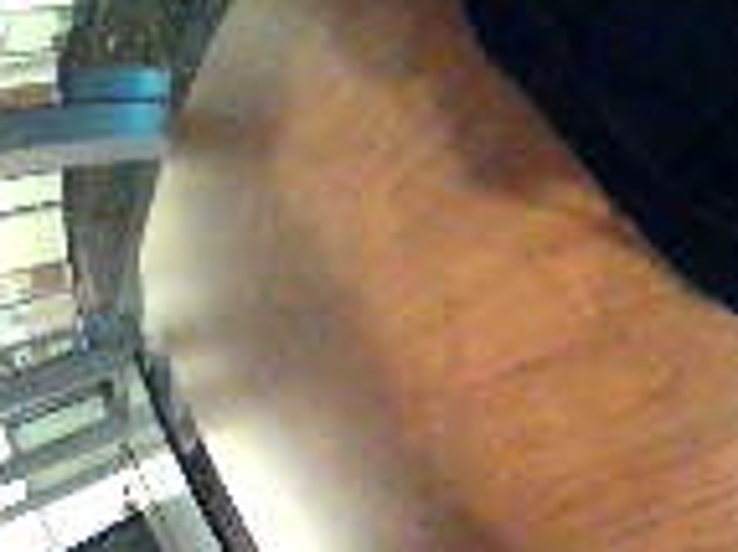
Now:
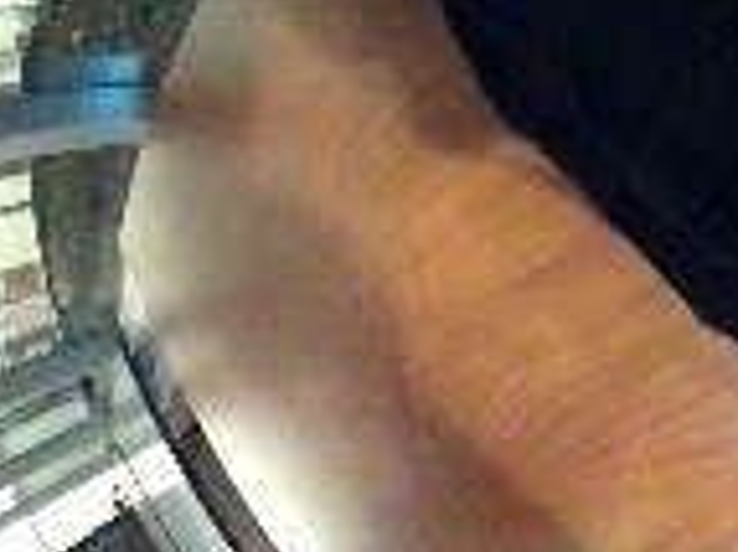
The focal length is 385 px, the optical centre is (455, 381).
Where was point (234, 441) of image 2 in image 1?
[240, 463]
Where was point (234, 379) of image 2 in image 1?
[244, 401]
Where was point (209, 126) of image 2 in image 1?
[235, 141]
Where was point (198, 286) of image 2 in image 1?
[216, 304]
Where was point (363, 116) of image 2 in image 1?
[393, 139]
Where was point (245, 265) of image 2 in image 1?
[264, 287]
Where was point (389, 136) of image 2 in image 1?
[421, 161]
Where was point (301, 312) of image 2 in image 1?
[319, 341]
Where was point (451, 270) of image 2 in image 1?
[480, 311]
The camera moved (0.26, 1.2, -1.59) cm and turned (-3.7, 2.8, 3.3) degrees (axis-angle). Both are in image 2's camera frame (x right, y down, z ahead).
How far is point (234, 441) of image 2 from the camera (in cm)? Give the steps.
In image 1: (240, 463)
Lens distortion: too large to triangulate
Depth ≈ 42.3 cm
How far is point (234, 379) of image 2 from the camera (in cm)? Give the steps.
In image 1: (244, 401)
Lens distortion: too large to triangulate
Depth ≈ 36.6 cm
